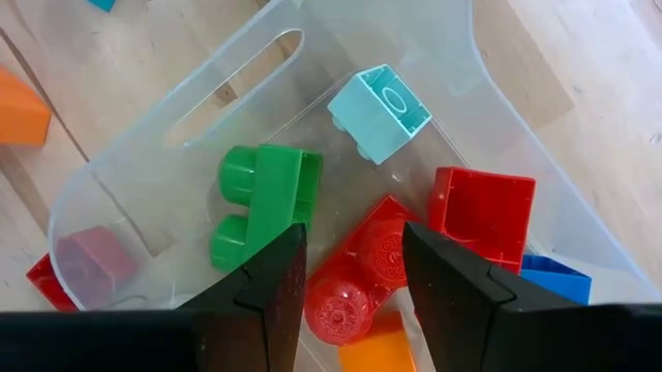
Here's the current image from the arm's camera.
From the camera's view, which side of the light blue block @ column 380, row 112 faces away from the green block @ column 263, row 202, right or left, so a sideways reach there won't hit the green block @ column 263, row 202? right
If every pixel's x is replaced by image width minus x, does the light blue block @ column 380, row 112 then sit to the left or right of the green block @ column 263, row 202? left
